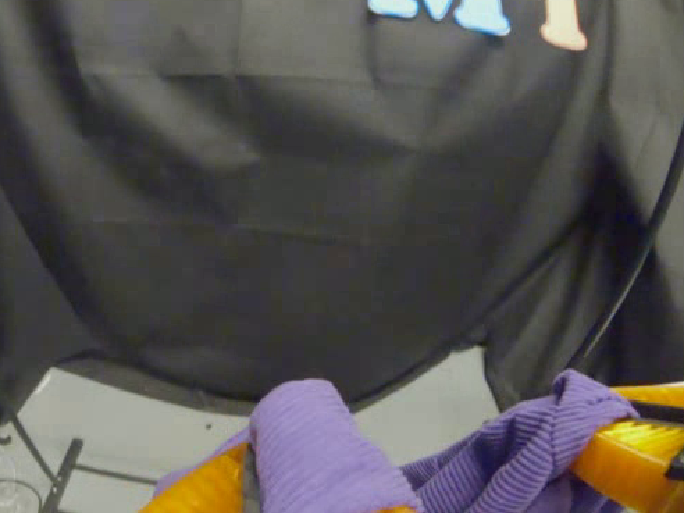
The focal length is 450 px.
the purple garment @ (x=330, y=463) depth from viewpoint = 10.8 cm.
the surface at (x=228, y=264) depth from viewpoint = 93.5 cm.
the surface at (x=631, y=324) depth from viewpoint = 99.7 cm.
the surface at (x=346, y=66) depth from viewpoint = 84.8 cm.
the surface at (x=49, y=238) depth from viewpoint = 84.2 cm.
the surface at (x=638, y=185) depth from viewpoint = 88.4 cm.
